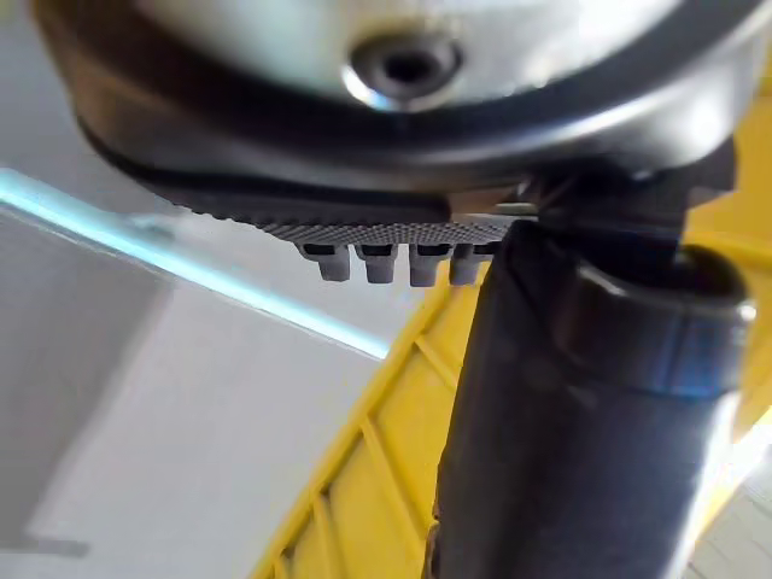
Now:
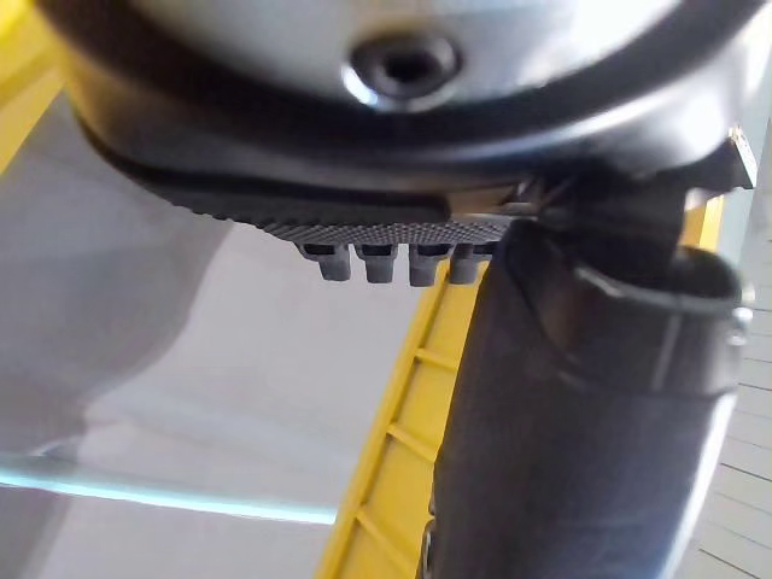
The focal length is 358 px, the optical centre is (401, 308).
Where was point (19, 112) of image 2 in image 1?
out of view
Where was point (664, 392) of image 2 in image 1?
moved
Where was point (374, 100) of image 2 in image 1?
moved
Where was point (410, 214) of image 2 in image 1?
on the gripper
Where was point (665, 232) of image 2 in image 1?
on the gripper
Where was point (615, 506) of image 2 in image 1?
moved
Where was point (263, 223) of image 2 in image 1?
on the gripper
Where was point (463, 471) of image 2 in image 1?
on the gripper
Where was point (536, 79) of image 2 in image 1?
moved
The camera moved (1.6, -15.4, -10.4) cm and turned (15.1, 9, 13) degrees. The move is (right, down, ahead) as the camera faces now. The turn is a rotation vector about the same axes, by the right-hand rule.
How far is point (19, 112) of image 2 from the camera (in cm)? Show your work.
Match in image 1: out of view, so can't triangulate
Depth: about 12.6 cm
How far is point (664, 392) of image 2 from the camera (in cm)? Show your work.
Match in image 1: it moved, so can't triangulate
Depth: about 4.6 cm
